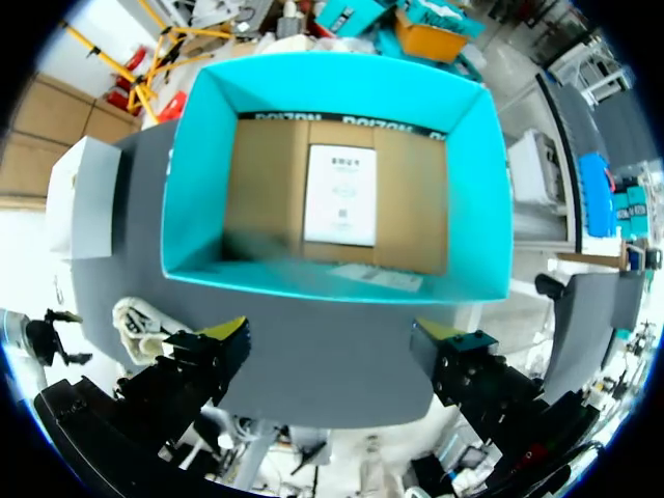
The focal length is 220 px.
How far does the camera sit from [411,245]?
1.131ft

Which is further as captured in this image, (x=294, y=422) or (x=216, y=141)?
(x=294, y=422)

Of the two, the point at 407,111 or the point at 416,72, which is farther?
the point at 407,111

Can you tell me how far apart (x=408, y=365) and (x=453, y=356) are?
0.356m

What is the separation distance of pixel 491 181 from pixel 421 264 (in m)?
0.177

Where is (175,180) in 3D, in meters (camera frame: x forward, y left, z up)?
(0.201, 0.183, 0.077)

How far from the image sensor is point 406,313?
0.351 m

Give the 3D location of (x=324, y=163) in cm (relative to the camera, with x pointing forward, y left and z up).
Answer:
(34.2, 1.3, 13.5)

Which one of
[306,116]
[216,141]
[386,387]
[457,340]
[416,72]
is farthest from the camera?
[386,387]

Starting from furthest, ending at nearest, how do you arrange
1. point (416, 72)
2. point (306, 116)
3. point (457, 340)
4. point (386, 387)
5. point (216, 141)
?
point (386, 387), point (306, 116), point (216, 141), point (416, 72), point (457, 340)

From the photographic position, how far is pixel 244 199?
34.1 centimetres

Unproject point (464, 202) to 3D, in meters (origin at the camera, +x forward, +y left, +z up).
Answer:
(0.297, -0.207, 0.068)

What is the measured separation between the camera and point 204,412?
0.803 meters

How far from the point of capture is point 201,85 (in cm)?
19.7

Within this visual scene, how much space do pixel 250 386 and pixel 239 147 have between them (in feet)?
1.506

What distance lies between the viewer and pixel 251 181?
341 millimetres

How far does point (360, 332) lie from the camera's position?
35.2cm

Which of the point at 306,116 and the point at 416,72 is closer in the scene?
the point at 416,72

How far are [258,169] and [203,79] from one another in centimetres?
18.3

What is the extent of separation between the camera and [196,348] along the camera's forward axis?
66mm

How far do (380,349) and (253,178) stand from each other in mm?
366

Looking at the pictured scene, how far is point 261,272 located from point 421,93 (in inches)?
12.85

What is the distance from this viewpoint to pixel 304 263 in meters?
0.342
